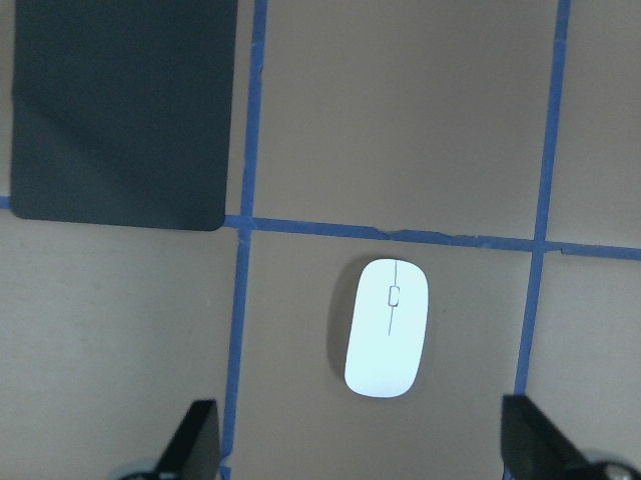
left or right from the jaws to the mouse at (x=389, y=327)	Right.
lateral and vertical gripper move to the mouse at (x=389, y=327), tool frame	3.9 cm to the right; 3.2 cm down.
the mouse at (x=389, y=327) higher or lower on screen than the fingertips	Higher.
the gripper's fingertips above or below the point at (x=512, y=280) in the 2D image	Below.
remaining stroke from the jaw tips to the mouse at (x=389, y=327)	19.9 cm.
